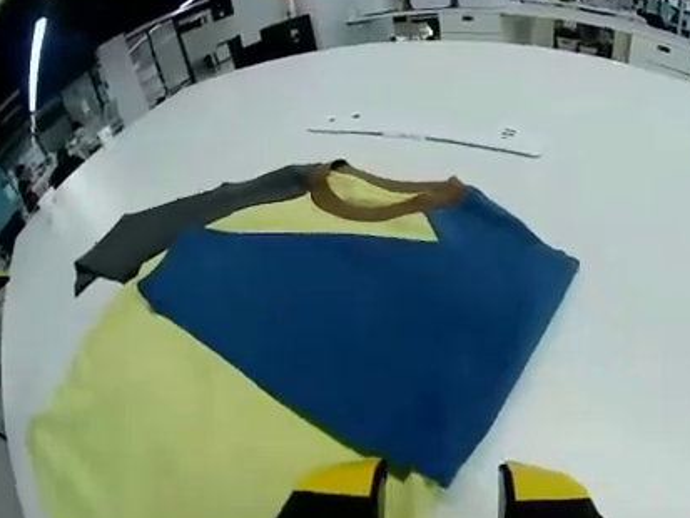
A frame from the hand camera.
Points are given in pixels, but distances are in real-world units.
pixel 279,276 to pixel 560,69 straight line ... 0.625 m
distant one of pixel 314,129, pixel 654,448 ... Pixel 314,129
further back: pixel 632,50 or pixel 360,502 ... Pixel 632,50
